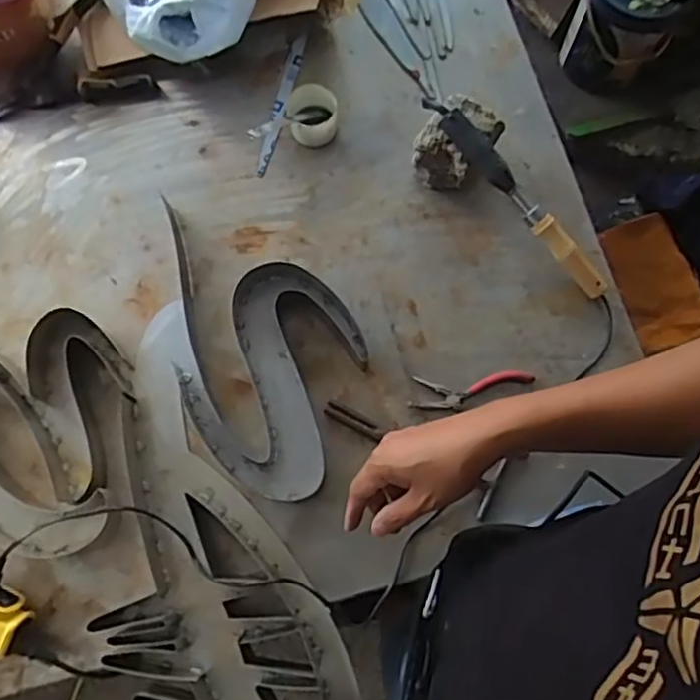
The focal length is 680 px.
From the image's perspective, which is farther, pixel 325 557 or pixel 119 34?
pixel 119 34

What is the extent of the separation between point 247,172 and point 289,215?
0.09 m

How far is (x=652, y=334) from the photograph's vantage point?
103.9 centimetres

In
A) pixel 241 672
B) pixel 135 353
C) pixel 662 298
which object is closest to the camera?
pixel 241 672

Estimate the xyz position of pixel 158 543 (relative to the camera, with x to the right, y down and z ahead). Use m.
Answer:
(-0.221, 0.223, 0.799)

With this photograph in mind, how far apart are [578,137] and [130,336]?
1.29 m

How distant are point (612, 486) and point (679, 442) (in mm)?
247

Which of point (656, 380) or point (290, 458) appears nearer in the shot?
point (656, 380)

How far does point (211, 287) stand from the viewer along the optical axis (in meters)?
0.89

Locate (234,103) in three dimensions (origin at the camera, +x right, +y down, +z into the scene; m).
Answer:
(-0.168, -0.359, 0.985)

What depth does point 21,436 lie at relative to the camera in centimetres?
84.6

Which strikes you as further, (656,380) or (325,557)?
(325,557)

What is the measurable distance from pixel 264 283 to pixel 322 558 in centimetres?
34.6

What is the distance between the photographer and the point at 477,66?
39.34 inches

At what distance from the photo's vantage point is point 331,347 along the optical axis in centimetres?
86.0

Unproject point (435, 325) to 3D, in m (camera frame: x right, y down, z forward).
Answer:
(0.110, -0.032, 0.872)

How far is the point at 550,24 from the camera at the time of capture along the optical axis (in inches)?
69.95

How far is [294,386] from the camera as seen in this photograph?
0.84 meters

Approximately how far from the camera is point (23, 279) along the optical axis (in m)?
0.90

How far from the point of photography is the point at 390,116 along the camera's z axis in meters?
0.95

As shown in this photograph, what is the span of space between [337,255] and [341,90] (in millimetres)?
246

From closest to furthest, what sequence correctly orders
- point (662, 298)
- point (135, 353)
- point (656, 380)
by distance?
point (656, 380)
point (135, 353)
point (662, 298)

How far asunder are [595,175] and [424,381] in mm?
1115
